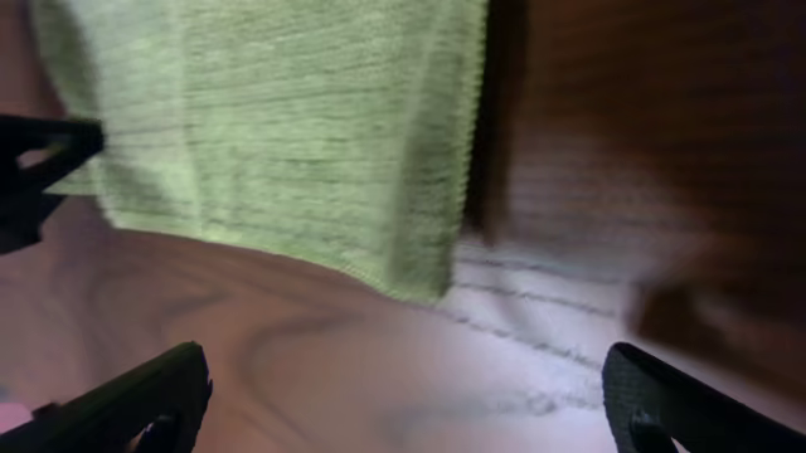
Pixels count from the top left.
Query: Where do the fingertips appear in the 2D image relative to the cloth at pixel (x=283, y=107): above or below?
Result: below
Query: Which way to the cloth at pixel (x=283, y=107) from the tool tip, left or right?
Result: left
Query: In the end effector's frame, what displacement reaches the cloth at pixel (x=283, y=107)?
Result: left by 1.7 inches / up by 1.9 inches / forward by 3.4 inches
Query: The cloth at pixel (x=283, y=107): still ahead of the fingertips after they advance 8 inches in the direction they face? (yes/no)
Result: no
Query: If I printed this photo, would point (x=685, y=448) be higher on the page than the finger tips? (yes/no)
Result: no
